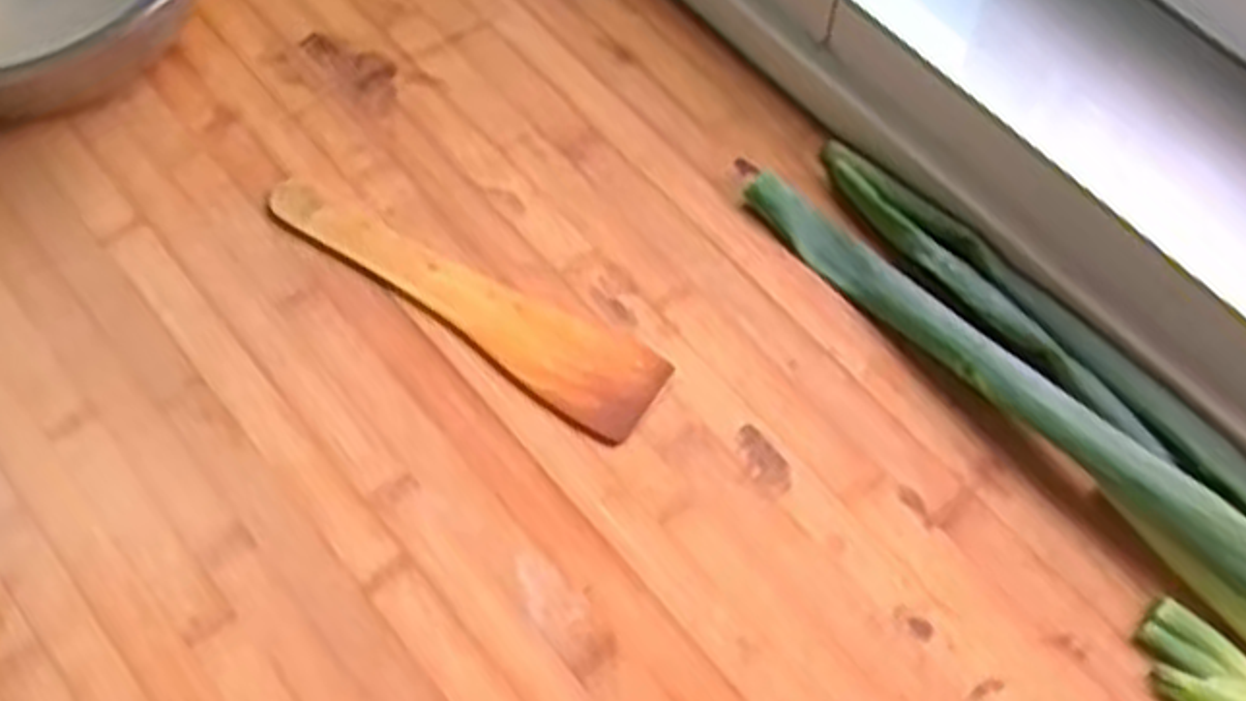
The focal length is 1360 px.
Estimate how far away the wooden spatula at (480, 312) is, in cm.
59.2
